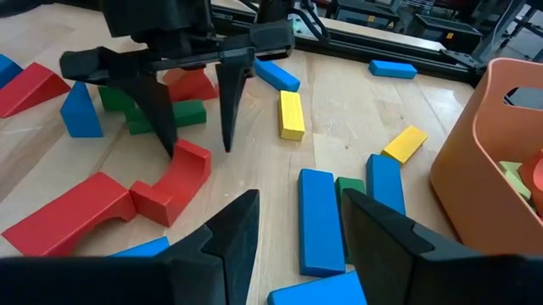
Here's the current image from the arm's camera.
**If the arm must grab whichever item is horizontally nearer the right edge of the image, which does it take, the long blue block @ (x=389, y=69) or the green block @ (x=117, y=102)?**
The long blue block

**Assuming they are the same real size, which would fill less of this camera's frame, the long blue block @ (x=389, y=69) or the green block @ (x=117, y=102)?**
The long blue block

**Splitting the image down the middle, would the left piece hold more or less of the green block @ (x=117, y=102) than the right piece?**
More

